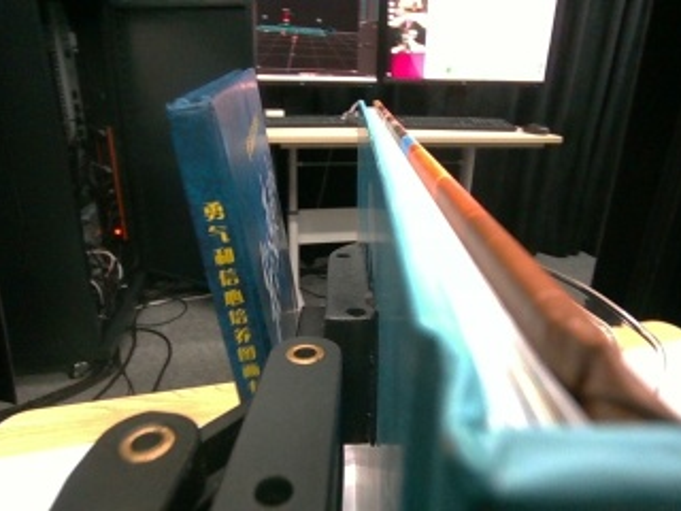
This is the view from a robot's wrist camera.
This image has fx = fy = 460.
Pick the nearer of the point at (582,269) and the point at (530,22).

the point at (530,22)

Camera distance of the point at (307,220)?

191 cm

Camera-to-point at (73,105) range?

163 cm

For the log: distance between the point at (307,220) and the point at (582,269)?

151 cm

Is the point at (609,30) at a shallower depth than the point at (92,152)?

no

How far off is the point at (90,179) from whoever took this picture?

173 cm

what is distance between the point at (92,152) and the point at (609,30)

233 cm

